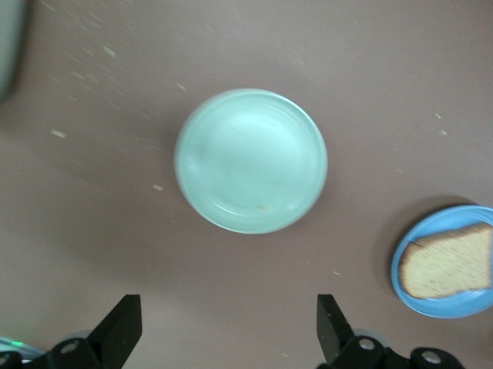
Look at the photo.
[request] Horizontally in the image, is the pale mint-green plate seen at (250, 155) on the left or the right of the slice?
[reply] left
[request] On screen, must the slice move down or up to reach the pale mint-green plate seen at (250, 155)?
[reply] up
